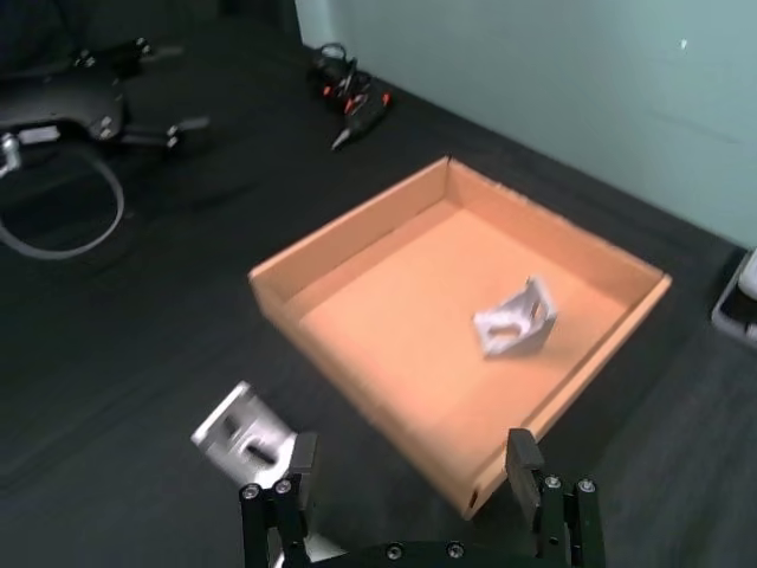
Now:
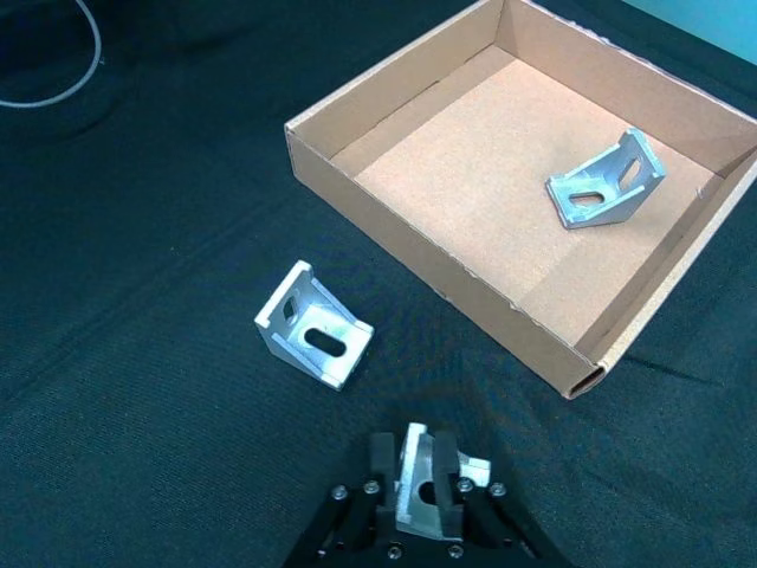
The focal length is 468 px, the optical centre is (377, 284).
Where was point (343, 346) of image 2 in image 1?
[277, 458]
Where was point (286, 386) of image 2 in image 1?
[224, 494]
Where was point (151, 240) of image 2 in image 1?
[138, 363]
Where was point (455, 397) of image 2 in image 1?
[367, 510]
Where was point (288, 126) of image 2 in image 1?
[251, 273]
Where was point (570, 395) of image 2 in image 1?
[468, 514]
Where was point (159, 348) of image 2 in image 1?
[126, 455]
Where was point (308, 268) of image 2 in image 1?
[244, 392]
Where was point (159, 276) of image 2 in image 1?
[138, 393]
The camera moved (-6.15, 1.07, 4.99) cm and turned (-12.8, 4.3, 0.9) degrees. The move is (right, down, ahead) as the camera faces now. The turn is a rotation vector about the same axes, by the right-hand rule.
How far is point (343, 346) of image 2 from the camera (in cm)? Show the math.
Same point in image 1: (277, 458)
Lens distortion: small
Corrected for the turn = (277, 458) rotated by (12.8, -4.3, -0.9) degrees = (248, 350)
Parallax in x = 248 - 343 = -95 px
Pixels from centre = 248 - 377 = -129 px
Depth = (focal length · move right - pixels from centre · move ahead) / parallax = (468 · (-6.15) - (-129) · 4.99) / (-95) = (-2878.2 - (-643.71)) / (-95) = -2234.49 / (-95) = 23.5 cm
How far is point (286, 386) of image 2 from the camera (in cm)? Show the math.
Same point in image 1: (224, 494)
Lens distortion: small
Corrected for the turn = (224, 494) rotated by (12.8, -4.3, -0.9) degrees = (199, 384)
Parallax in x = 199 - 286 = -87 px
Pixels from centre = 199 - 377 = -178 px
Depth = (focal length · move right - pixels from centre · move ahead) / parallax = (468 · (-6.15) - (-178) · 4.99) / (-87) = (-2878.2 - (-888.22)) / (-87) = -1989.98 / (-87) = 22.9 cm
